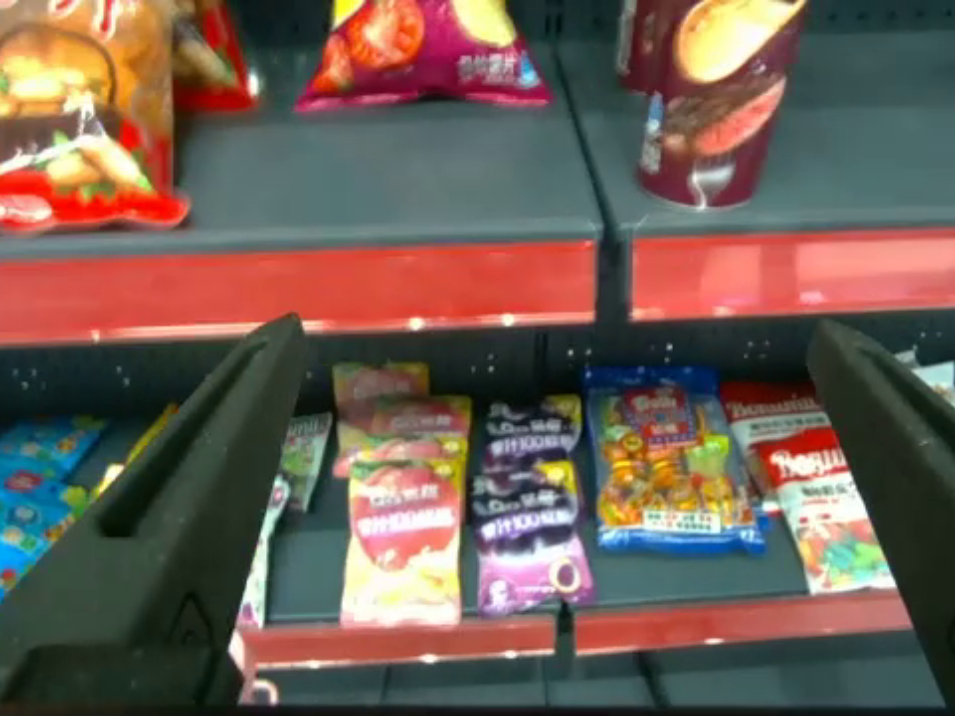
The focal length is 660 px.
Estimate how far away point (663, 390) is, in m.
0.736
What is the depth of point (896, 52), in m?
0.503
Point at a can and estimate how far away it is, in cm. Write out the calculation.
Location: (727, 42)
Opposite edges: (653, 91), (776, 107)
Apparent size = √((776 - 653)² + (107 - 91)²) = 124 px
True size ≈ 5.6 cm
Distance = focal length × true size / apparent size = 660 × 5.6 / 124 = 29.8 cm
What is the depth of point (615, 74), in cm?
47.0
